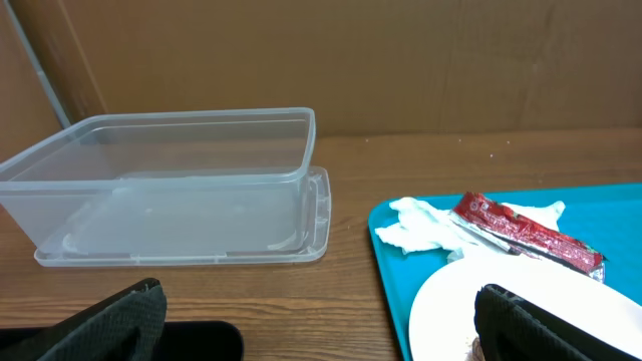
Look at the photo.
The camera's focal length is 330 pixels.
Measure the gap from the fingertips to the plate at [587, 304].
a. 53.5 centimetres
b. 27.3 centimetres
b.
The teal tray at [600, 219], left of the hand or right of it?
a. right
b. left
a.
From the tips of the fingers, how far forward along the approach axis is the teal tray?
a. 34.4 centimetres
b. 24.4 centimetres
b.
